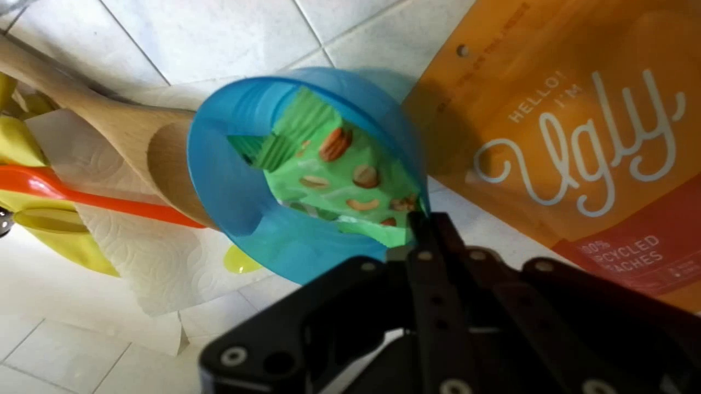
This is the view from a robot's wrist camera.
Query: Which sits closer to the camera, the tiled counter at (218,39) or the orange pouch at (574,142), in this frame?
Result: The orange pouch
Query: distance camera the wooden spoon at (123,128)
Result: ~10.3 inches
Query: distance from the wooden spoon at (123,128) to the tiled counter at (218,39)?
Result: ~3.6 inches
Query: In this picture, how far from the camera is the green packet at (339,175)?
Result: ~6.4 inches
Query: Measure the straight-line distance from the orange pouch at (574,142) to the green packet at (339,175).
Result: ~4.6 inches
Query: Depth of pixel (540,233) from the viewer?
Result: ~9.1 inches
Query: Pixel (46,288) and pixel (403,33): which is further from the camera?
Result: Pixel (46,288)
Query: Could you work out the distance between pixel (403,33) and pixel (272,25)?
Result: ~2.8 inches
